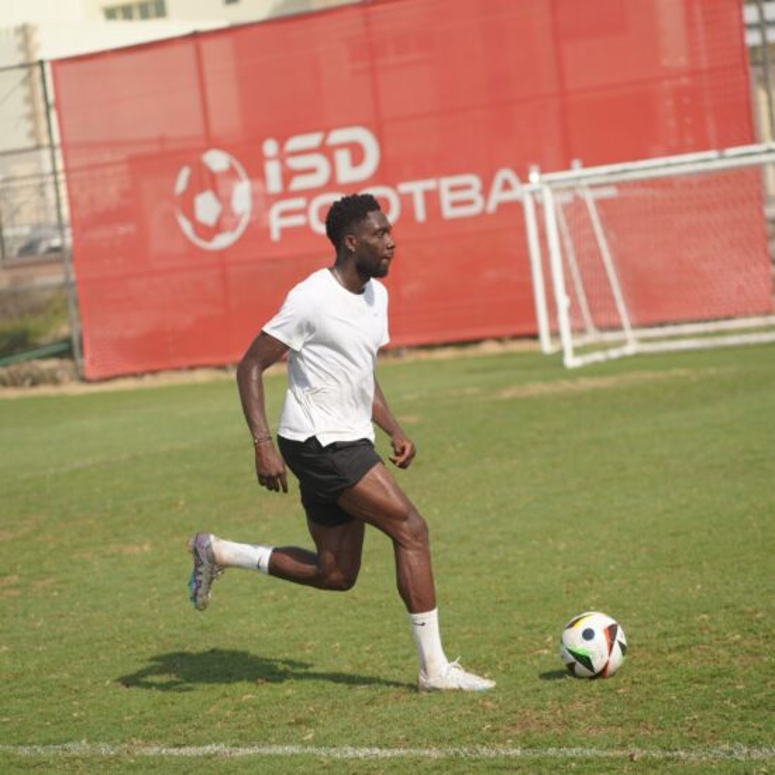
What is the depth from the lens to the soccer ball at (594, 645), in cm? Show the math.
Edges: (592, 610), (592, 679)
True size across the view ≈ 27.7 cm
Apparent size = 679 - 610 = 69 px
Focal length ≈ 1630 px
Depth = focal length · true size / apparent size = 1630 · 27.7 / 69 = 654.4 cm
